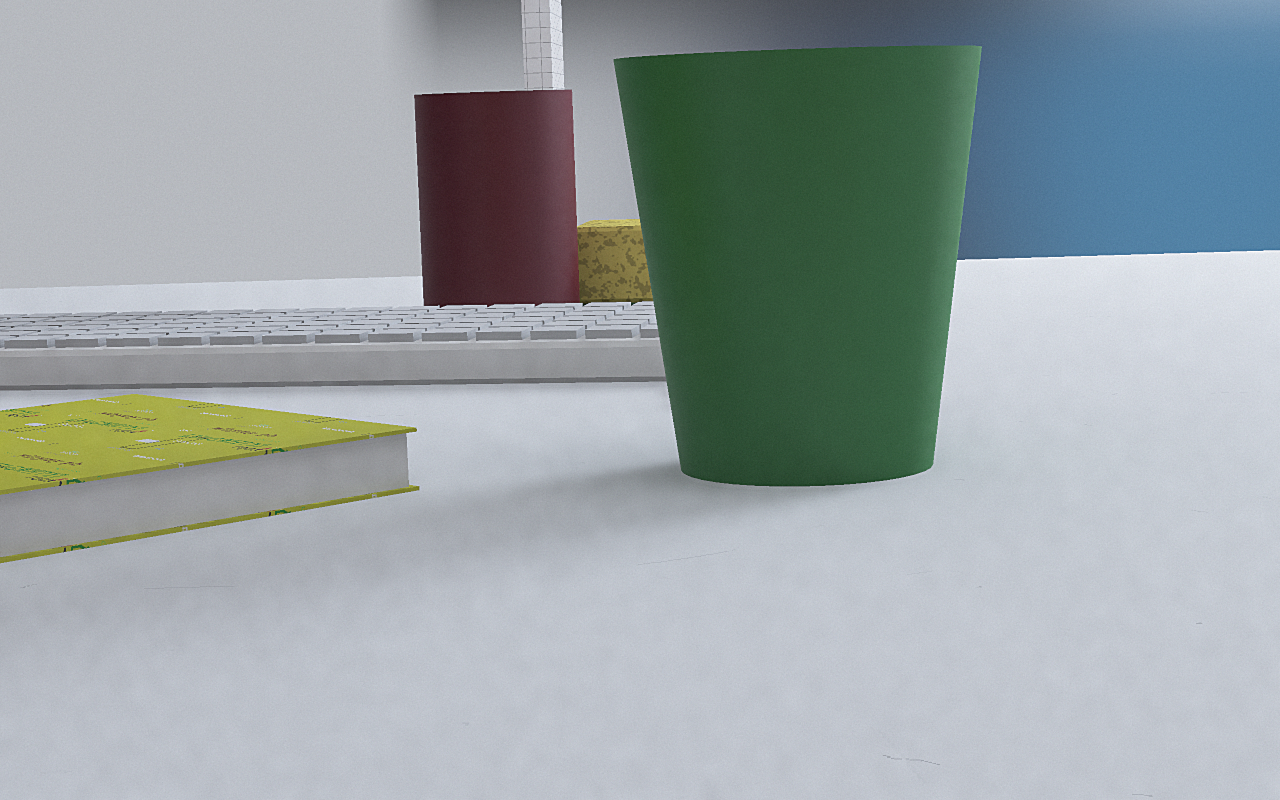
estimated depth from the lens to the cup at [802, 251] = 21.1 inches
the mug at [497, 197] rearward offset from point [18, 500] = 18.5 inches
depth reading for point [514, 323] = 32.1 inches
